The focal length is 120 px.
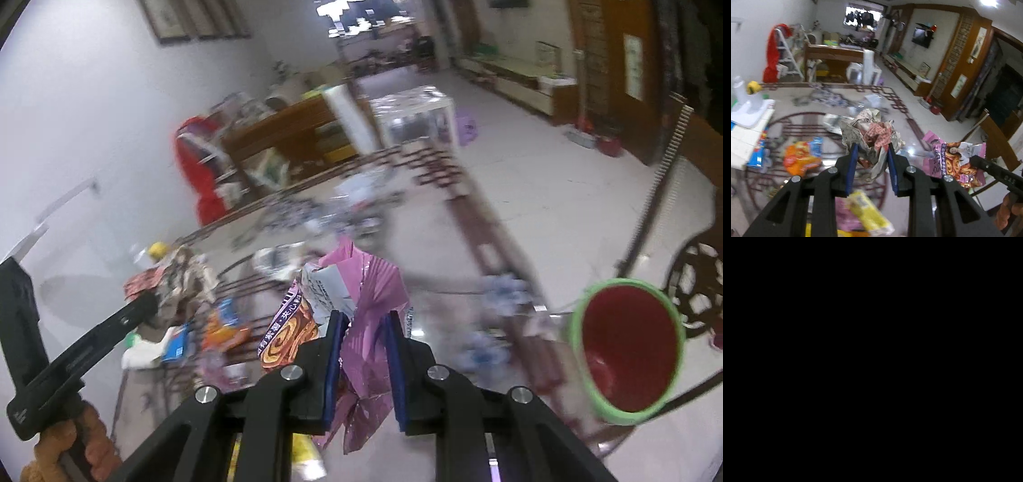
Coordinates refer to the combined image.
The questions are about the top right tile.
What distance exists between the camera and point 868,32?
15.056ft

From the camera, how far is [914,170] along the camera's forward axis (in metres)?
0.079

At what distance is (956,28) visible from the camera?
164.7 centimetres

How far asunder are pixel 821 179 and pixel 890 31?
5.210m

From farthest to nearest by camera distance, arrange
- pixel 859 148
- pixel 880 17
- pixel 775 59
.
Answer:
1. pixel 880 17
2. pixel 775 59
3. pixel 859 148

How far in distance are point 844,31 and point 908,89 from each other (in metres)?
4.136

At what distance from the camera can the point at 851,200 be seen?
0.213m

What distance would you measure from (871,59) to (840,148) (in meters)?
0.507

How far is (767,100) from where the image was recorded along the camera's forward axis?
35.5 cm

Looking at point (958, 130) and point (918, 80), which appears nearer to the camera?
point (958, 130)

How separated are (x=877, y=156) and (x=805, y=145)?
225 mm

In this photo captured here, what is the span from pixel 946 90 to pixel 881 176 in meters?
2.481

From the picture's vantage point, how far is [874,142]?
11.5 centimetres

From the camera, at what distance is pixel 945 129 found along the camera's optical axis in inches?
79.11

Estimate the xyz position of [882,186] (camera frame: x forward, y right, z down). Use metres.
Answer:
(0.304, 0.017, 0.187)

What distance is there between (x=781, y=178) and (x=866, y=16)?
234.83 inches

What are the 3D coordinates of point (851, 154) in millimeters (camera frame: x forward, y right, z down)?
(100, -21, 30)

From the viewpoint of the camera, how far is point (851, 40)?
4713 mm

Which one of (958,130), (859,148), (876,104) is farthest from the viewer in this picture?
(958,130)

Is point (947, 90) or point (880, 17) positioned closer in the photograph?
point (947, 90)

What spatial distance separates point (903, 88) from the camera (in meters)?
2.771

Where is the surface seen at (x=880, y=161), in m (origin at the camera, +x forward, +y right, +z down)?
(0.107, 0.004, 0.038)

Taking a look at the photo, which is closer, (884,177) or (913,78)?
(884,177)
